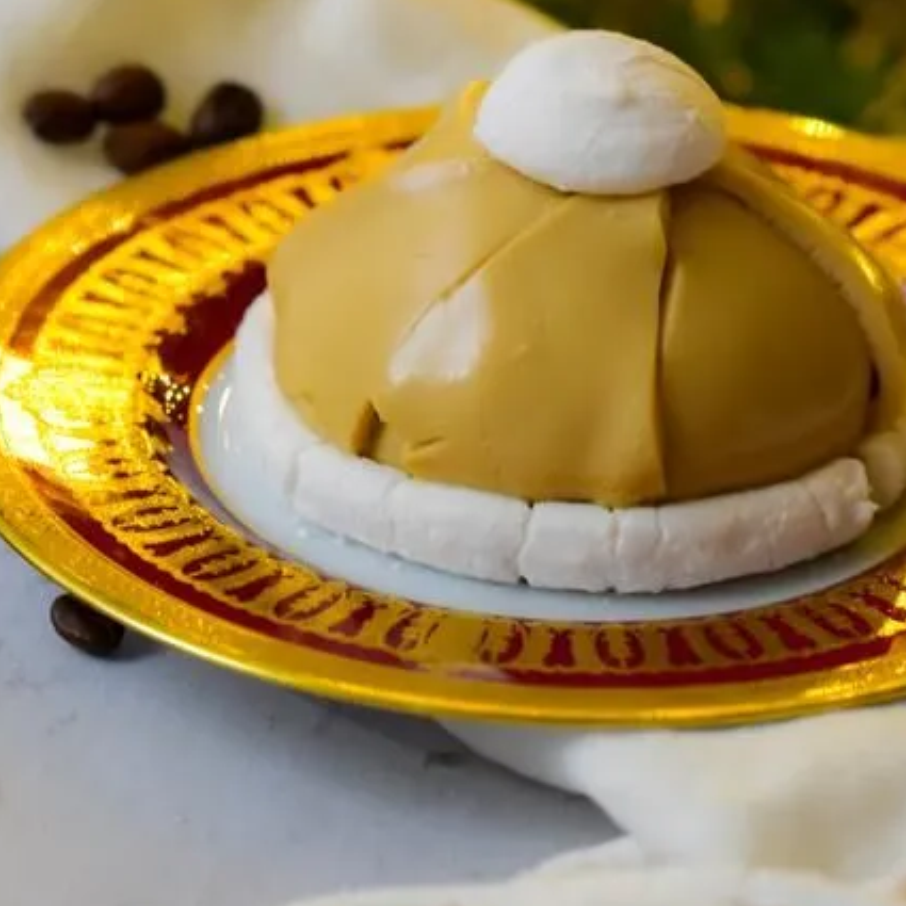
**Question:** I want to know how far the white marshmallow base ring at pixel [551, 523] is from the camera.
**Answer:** Roughly 49.0 cm from the viewpoint.

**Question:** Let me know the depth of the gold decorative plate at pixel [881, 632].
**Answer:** I'd estimate 47.9 cm.

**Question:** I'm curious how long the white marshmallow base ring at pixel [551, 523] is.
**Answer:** That's around 7.8 cm.

